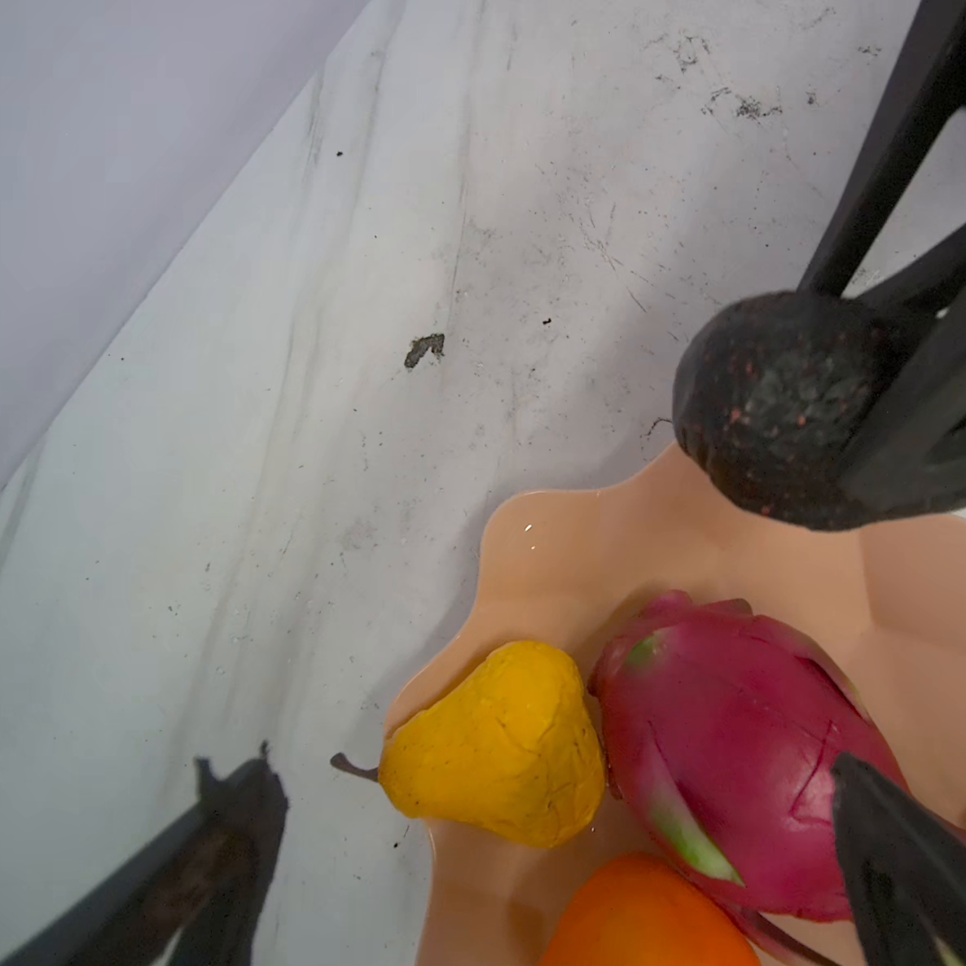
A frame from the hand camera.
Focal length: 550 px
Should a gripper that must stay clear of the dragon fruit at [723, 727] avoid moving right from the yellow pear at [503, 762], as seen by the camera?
yes
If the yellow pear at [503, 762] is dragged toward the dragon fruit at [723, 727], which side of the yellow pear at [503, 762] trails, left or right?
left
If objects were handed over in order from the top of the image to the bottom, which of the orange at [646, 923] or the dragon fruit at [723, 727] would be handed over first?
the dragon fruit
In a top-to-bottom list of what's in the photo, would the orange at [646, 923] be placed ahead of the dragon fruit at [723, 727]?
no
